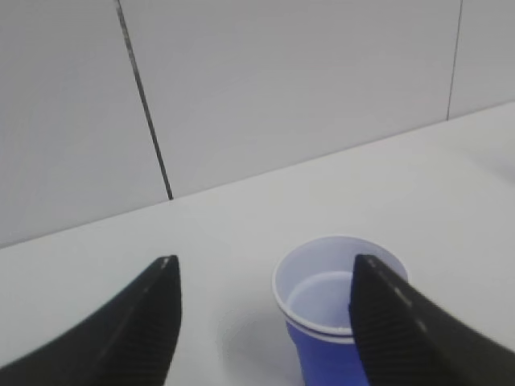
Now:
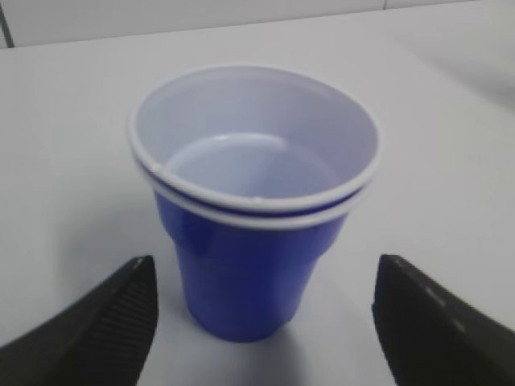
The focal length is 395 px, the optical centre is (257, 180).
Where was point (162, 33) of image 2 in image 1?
[267, 173]
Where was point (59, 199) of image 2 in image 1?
[218, 314]
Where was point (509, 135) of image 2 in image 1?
out of view
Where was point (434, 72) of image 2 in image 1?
[493, 180]
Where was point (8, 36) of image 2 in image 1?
[169, 190]
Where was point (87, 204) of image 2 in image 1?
[235, 317]
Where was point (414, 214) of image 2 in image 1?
[472, 316]
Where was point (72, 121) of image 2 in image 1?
[217, 255]
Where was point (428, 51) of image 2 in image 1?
[487, 158]
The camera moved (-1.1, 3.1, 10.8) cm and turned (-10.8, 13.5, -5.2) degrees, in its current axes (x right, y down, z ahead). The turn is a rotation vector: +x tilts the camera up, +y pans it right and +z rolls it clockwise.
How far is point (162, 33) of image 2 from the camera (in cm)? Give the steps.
Match in image 1: (267, 173)
Lens distortion: small
Without the rotation = (267, 173) rotated by (10.8, -13.5, 5.2) degrees = (176, 93)
Disparity in y = 93 − 33 = 60 px
Pixels from centre = 93 − 180 = -87 px
Depth = (focal length × move down − pixels from centre × move ahead) / disparity = (395 × 3.1 − (-87) × 10.8) / 60 = (1224.5 − (-939.6)) / 60 = 2164.1 / 60 = 36.1 cm
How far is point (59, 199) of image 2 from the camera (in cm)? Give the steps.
Match in image 1: (218, 314)
Lens distortion: small
Without the rotation = (218, 314) rotated by (10.8, -13.5, 5.2) degrees = (115, 232)
Disparity in x = 115 − 59 = 56 px
Pixels from centre = 115 − 257 = -142 px
Depth = (focal length × move right − pixels from centre × move ahead) / disparity = (395 × (-1.1) − (-142) × 10.8) / 56 = (-434.5 − (-1533.6)) / 56 = 1099.1 / 56 = 19.6 cm
